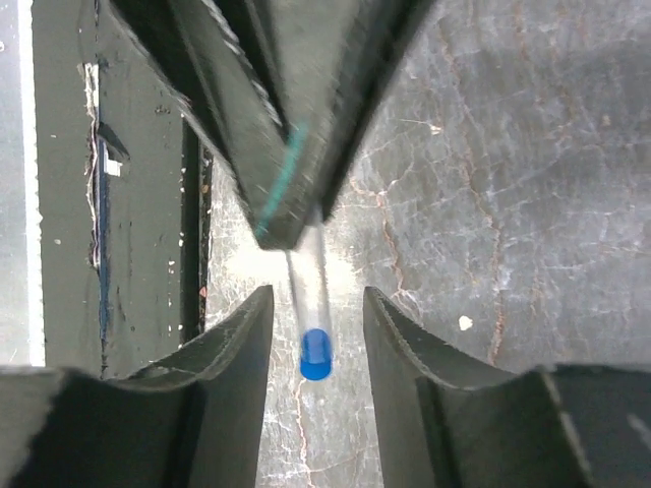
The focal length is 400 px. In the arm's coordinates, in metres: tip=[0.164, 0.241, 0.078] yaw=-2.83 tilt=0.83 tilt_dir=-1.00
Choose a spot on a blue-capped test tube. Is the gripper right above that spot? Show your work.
Blue-capped test tube: pixel (306, 261)
Going straight down, the gripper lands at: (318, 300)
Error right in the image ≈ 0.003 m
Error up in the image ≈ 0.017 m
Image right, in the arm's axes = (cos(yaw), sin(yaw)) = (cos(-2.83), sin(-2.83)) = (-0.952, -0.307)
Image up, in the arm's axes = (-sin(yaw), cos(yaw)) = (0.307, -0.952)
Move = error right · image right + error up · image up = 0.003 · (-0.952, -0.307) + 0.017 · (0.307, -0.952) = (0.002, -0.017) m
Target = tip + move = (0.164, 0.241) + (0.002, -0.017) = (0.166, 0.224) m
Length of the move = √(0.002² + (-0.017)²) = 0.017 m
Lined up (within 0.02 m)? 0.017 < 0.02, so yes
